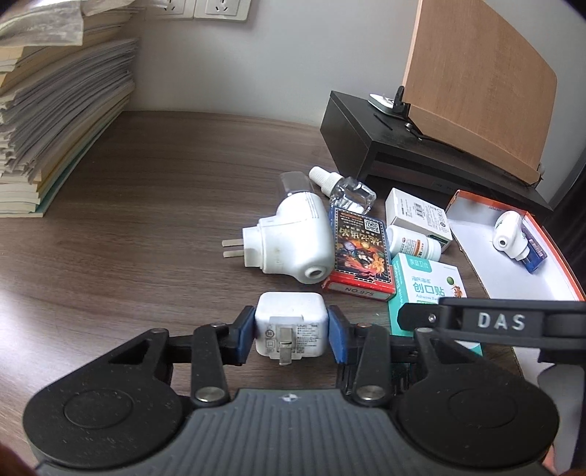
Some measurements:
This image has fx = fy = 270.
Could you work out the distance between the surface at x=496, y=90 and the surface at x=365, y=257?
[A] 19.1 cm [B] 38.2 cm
B
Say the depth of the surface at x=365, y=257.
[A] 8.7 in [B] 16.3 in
A
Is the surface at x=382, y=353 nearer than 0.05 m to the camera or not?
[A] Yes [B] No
B
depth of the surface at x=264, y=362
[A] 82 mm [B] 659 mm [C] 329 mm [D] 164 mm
D
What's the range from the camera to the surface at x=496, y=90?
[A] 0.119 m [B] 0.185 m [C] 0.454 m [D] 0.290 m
D
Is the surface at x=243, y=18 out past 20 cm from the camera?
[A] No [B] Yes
B
